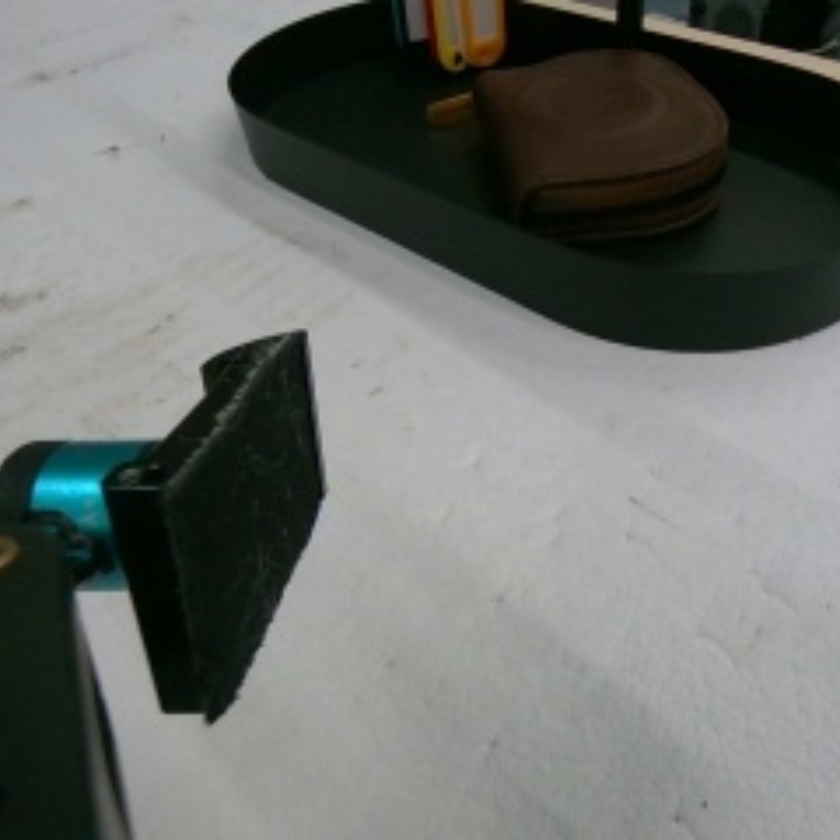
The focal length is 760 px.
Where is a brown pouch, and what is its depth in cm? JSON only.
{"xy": [600, 120], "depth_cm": 27.9}
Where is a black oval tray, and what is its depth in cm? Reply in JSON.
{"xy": [740, 285], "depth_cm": 21.3}
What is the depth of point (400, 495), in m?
0.199
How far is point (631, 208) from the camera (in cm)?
26.0
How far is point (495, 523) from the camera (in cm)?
19.1
